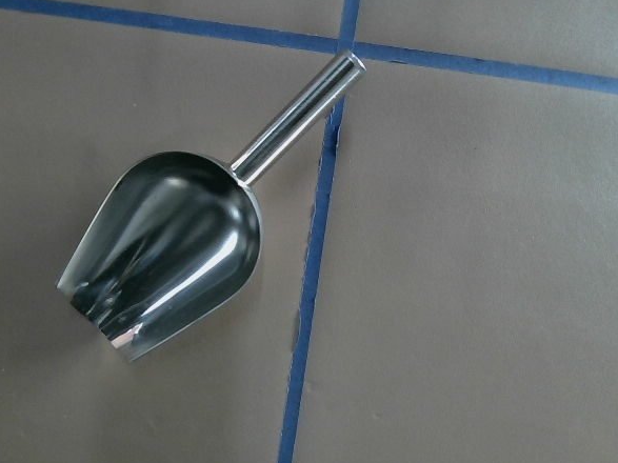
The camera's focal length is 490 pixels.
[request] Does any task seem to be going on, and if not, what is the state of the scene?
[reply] No, a scoop is just lying still
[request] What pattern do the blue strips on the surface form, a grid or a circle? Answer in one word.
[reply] Grid
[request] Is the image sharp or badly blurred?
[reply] Fairly sharp
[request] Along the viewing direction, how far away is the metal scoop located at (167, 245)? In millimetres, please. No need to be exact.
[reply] The image puts the metal scoop located at (167, 245) at a depth of 298 mm.
